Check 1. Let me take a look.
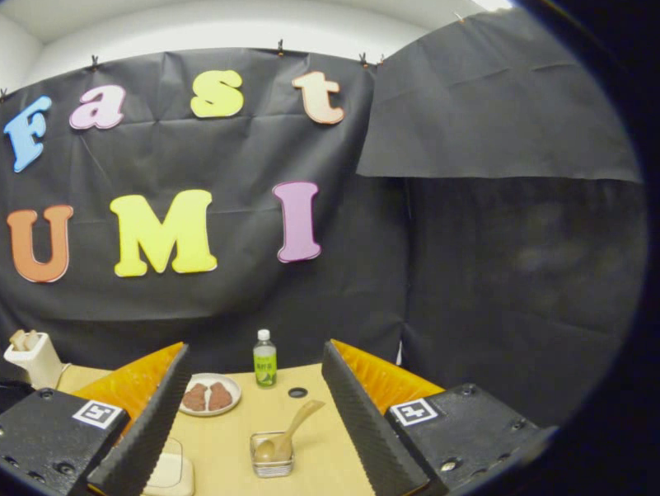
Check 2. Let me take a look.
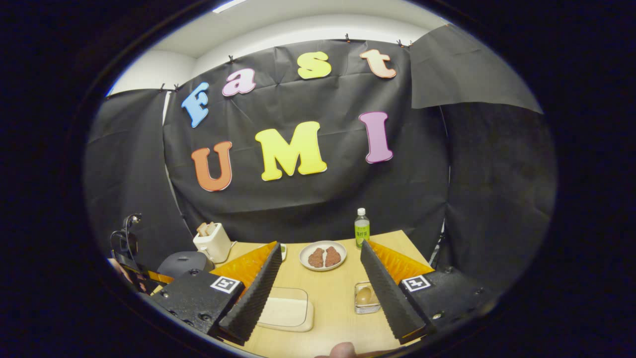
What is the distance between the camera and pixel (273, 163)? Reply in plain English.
The range from the camera to pixel (273, 163) is 83.8 cm.
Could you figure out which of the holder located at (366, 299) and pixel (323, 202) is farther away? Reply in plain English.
Of the holder located at (366, 299) and pixel (323, 202), the one farther from the camera is pixel (323, 202).
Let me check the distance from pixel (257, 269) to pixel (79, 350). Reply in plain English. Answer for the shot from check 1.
distance from pixel (257, 269) to pixel (79, 350) is roughly 78.6 cm
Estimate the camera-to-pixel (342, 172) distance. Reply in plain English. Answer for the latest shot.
The distance between the lens and pixel (342, 172) is 83.3 cm.
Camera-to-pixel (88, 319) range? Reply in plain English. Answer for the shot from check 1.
From where the picture was taken, pixel (88, 319) is about 60.0 cm away.
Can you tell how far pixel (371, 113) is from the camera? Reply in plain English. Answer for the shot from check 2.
Pixel (371, 113) appears at a camera distance of 77.4 cm.
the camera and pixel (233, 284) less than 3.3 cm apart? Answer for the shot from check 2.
No.
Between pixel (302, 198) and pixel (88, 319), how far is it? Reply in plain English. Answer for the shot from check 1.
As the crow flies, pixel (88, 319) to pixel (302, 198) is 93.3 cm.
